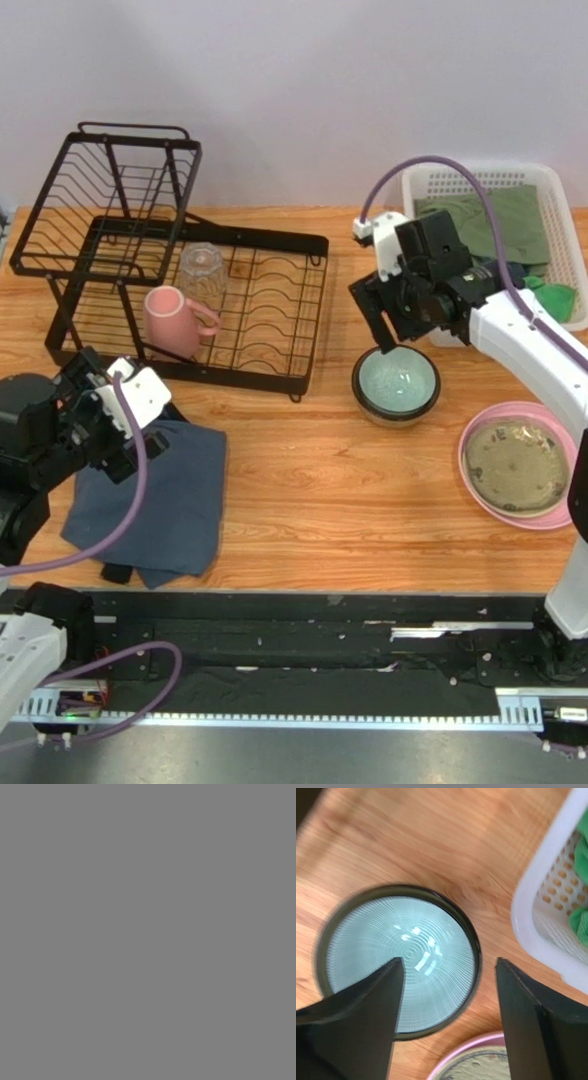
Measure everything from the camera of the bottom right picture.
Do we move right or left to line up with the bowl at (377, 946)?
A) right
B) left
B
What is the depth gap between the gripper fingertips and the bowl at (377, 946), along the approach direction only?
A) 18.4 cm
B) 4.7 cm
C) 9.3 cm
B
